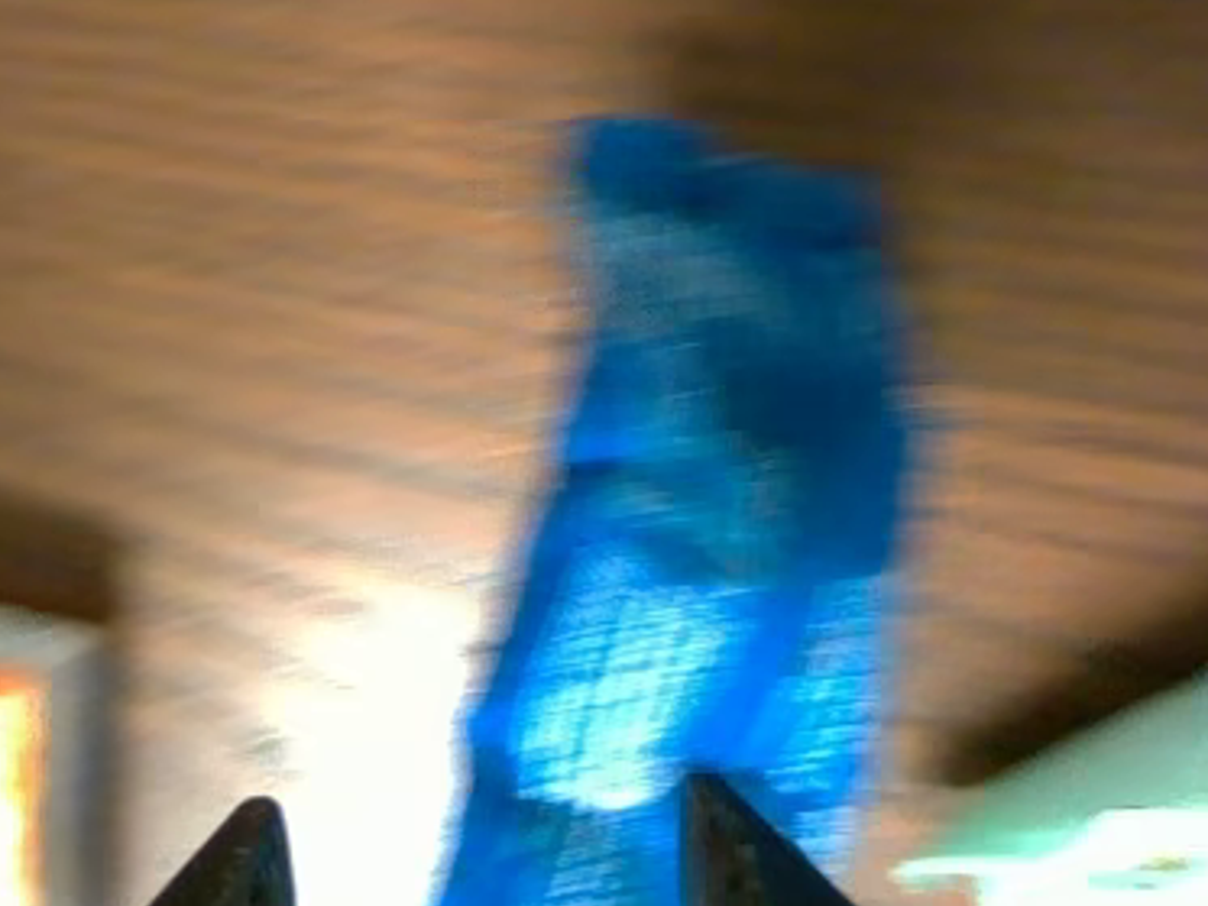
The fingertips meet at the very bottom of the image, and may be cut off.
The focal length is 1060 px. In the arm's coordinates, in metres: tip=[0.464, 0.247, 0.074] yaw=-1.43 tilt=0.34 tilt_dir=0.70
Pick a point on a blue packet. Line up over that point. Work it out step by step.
Blue packet: at (694, 645)
Going straight down, the gripper lands at: (552, 631)
Offset right in the picture ≈ 0.022 m
Offset up in the picture ≈ 0.011 m
Picture right, in the arm's axes = (cos(yaw), sin(yaw)) = (cos(-1.43), sin(-1.43)) = (0.140, -0.990)
Picture up, in the arm's axes = (-sin(yaw), cos(yaw)) = (0.990, 0.140)
Move = offset right × picture right + offset up × picture up = 0.022 × (0.140, -0.990) + 0.011 × (0.990, 0.140) = (0.014, -0.020) m
Target = tip + move = (0.464, 0.247) + (0.014, -0.020) = (0.478, 0.227) m
Distance to move = √(0.014² + (-0.020)²) = 0.024 m
Lined up before moving (within 0.02 m)? 0.024 ≥ 0.02, so no
